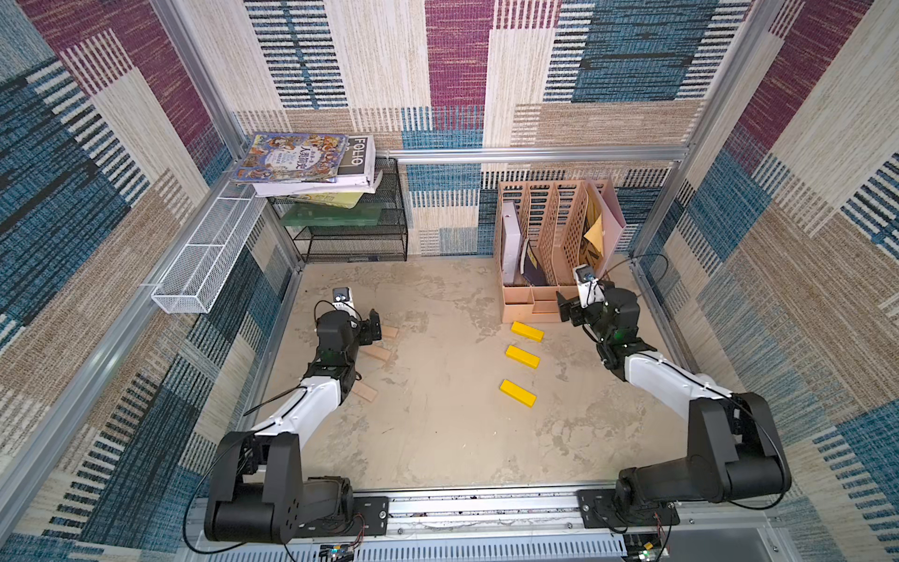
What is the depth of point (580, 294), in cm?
79.5
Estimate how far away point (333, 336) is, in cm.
66.3
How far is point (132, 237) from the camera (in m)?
0.633
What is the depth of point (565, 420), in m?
0.879
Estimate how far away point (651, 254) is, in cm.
119.5
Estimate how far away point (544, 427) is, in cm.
87.0
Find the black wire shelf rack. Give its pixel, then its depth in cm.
(387, 240), 121.2 cm
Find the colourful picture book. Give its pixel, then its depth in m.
(267, 158), 0.830 m
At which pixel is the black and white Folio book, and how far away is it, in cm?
(357, 173), 81.4 cm
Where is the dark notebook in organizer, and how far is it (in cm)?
(534, 271), 109.9 cm
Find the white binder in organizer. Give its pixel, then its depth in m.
(512, 230), 1.007 m
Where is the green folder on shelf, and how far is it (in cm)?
(361, 215), 102.0 cm
